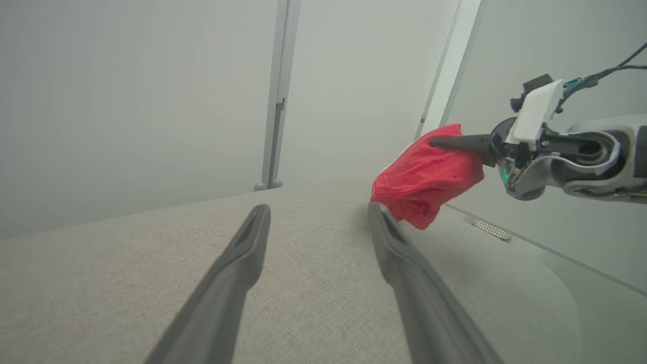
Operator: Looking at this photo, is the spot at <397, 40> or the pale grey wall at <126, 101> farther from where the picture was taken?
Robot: My answer is the spot at <397, 40>.
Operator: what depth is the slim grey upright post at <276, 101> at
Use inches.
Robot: That's 28.2 inches.
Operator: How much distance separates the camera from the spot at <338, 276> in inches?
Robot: 10.2 inches, roughly.
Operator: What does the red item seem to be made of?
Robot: It seems to be made of soft fabric.
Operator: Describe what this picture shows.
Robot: A robot arm on the right holds a bright red piece of cloth-like material over a pale surface, with pale walls behind and two dark gripper fingers in the foreground.
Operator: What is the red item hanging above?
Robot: It is hanging above the pale, speckled surface.
